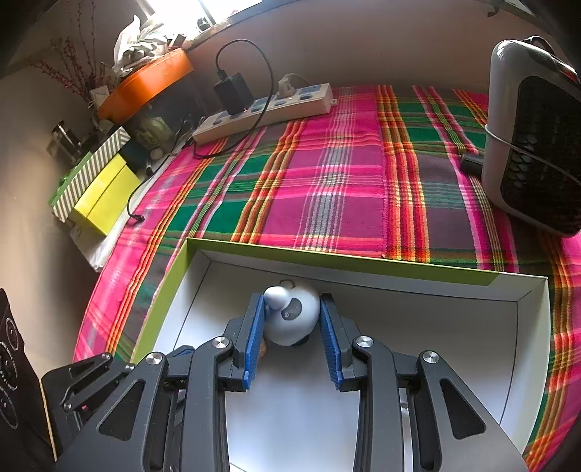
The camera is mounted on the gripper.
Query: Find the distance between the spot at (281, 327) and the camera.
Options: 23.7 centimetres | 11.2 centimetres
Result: 11.2 centimetres
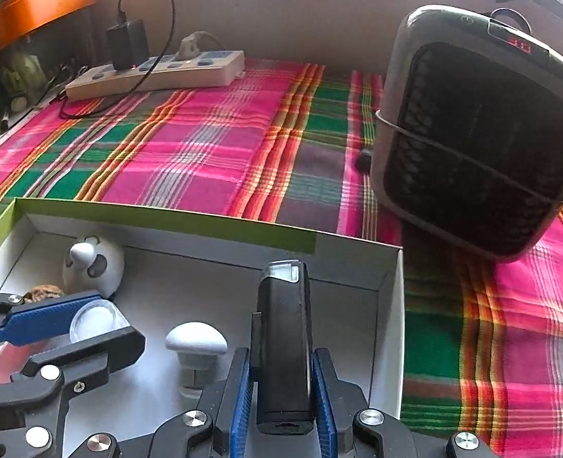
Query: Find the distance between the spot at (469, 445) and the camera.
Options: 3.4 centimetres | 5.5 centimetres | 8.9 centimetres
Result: 5.5 centimetres
